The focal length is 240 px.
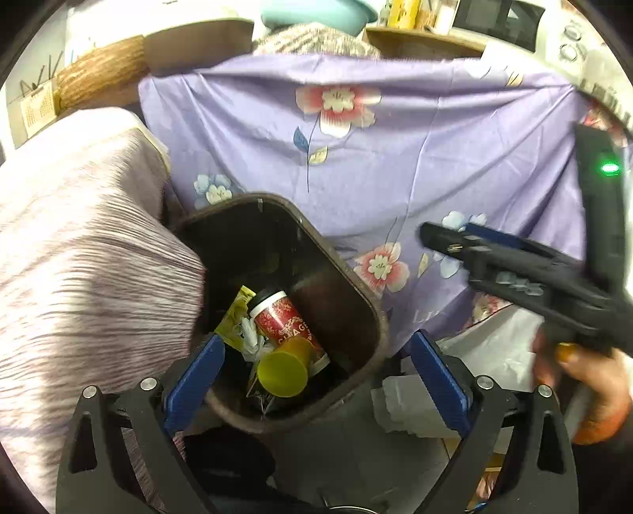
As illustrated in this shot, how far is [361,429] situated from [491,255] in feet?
2.232

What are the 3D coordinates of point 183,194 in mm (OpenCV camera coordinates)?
(-330, -174, 517)

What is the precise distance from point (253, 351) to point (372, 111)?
1.621 ft

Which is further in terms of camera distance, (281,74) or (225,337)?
(225,337)

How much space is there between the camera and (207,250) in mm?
366

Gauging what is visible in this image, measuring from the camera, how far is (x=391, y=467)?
490mm

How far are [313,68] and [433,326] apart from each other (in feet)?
1.914

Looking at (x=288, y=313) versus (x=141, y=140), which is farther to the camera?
(x=288, y=313)

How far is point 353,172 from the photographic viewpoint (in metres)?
0.455

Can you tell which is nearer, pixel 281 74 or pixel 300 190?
pixel 281 74

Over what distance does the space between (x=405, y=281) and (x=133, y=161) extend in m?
0.524

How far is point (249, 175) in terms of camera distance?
1.589 feet

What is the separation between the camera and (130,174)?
0.395ft

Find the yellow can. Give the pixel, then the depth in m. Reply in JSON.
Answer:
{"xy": [281, 371], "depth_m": 0.308}

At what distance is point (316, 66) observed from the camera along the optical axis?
0.317 metres

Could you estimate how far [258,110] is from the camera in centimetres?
40.6

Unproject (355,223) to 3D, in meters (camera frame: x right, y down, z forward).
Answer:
(0.076, -0.083, 0.482)

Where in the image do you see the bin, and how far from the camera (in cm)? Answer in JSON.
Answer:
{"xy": [367, 312], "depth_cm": 27.5}

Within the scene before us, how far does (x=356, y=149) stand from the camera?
0.437m
